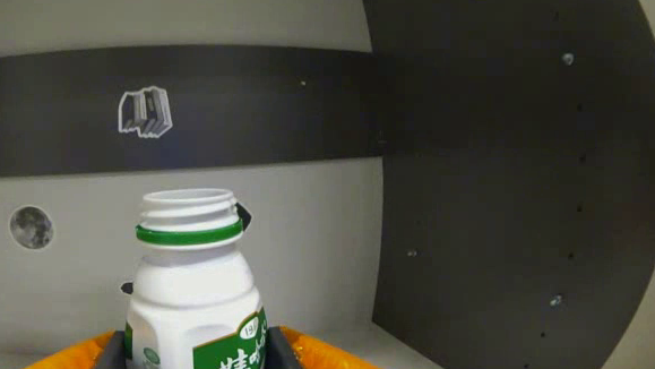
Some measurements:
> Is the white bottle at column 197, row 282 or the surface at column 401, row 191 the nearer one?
the white bottle at column 197, row 282
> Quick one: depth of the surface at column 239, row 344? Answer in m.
approximately 0.116 metres
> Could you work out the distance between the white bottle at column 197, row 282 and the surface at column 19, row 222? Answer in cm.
approximately 23.0 centimetres
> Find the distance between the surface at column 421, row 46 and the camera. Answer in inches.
approximately 11.6 inches
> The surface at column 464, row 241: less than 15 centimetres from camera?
no
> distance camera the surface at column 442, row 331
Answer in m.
approximately 0.290 metres
